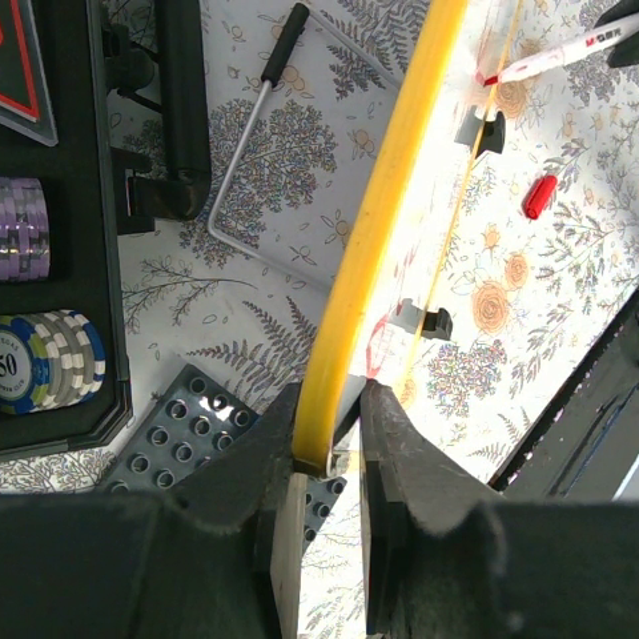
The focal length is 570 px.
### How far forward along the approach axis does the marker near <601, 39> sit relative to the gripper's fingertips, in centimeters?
16.9 cm.

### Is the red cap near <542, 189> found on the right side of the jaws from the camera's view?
Yep.

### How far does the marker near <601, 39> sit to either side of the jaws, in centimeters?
Right by 11.1 cm.

